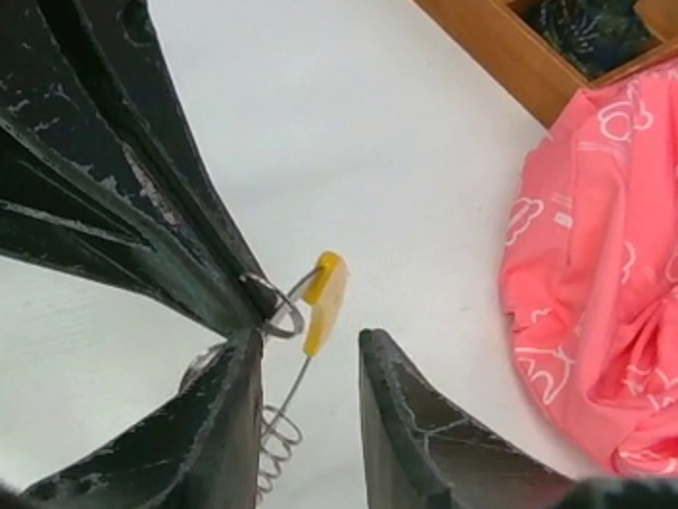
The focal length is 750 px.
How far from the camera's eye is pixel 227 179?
451 mm

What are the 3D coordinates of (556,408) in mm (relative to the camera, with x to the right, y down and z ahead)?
(107, 76, 372)

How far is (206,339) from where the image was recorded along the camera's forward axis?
1.292 feet

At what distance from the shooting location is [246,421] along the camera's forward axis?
0.11m

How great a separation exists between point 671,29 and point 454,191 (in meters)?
0.24

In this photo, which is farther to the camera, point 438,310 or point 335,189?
point 335,189

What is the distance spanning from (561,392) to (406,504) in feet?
1.02

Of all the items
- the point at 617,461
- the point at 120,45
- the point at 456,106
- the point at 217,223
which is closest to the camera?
the point at 120,45

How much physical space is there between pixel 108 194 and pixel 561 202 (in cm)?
31.1

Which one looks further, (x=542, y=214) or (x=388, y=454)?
(x=542, y=214)

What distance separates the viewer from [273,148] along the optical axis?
0.47 metres

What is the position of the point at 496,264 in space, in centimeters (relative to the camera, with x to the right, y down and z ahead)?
(9.4, 0.6, 45.1)

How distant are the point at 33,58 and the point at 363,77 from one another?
1.320ft

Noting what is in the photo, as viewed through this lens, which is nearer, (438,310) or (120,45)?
(120,45)

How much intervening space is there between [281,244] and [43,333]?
5.41 inches

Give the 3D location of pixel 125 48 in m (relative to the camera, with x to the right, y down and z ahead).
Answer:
(-0.042, -0.040, 0.145)

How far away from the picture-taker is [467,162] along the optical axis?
1.610 ft

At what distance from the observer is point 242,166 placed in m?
0.46

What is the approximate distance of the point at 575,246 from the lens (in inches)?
15.91

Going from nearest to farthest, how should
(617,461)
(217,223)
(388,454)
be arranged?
(388,454), (217,223), (617,461)

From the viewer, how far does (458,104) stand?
517mm

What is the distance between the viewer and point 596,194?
15.74 inches

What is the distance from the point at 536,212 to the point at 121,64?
0.32 metres
